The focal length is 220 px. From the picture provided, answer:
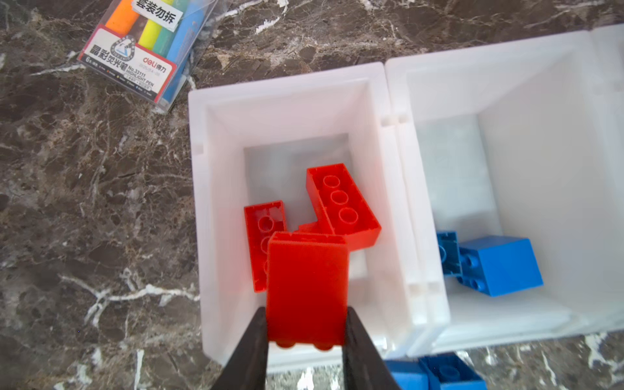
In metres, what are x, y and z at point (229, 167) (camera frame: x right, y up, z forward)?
(-0.055, 0.019, 0.163)

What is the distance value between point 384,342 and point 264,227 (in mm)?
114

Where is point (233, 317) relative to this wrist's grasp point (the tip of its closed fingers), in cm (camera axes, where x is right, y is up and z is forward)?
(-4.3, -2.0, 4.2)

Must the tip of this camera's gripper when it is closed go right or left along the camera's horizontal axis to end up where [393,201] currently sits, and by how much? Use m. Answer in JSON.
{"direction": "right", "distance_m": 0.050}

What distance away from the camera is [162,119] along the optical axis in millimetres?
217

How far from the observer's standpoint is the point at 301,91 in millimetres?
132

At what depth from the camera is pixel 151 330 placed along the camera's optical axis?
19.5 cm

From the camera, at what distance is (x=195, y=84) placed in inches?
8.67

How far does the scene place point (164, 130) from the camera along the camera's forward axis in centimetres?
21.6

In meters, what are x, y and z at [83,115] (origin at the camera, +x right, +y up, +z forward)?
(-0.223, 0.075, 0.221)

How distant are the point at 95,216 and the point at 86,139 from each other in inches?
2.90

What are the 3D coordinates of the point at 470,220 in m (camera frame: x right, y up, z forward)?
(0.146, -0.021, 0.192)

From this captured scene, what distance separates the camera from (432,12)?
0.718ft

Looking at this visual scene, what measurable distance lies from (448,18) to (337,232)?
0.772 ft

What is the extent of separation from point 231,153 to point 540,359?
298 mm

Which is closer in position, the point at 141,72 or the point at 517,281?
the point at 517,281

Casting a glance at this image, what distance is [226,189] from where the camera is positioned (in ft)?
0.50

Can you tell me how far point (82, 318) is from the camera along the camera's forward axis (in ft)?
0.65

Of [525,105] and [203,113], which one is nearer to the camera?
[203,113]

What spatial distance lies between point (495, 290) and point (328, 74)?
180 millimetres

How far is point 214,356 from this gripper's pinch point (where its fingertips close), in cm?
6.6

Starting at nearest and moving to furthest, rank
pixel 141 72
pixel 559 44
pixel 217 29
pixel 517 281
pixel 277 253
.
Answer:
pixel 277 253 < pixel 559 44 < pixel 517 281 < pixel 141 72 < pixel 217 29

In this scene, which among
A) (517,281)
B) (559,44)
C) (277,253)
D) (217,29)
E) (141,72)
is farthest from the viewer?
(217,29)

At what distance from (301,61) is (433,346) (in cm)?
24.8

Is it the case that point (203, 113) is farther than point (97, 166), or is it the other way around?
point (97, 166)

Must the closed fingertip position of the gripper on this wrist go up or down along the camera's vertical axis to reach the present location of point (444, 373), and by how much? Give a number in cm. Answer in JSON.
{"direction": "down", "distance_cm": 7.7}

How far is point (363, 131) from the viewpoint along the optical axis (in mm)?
150
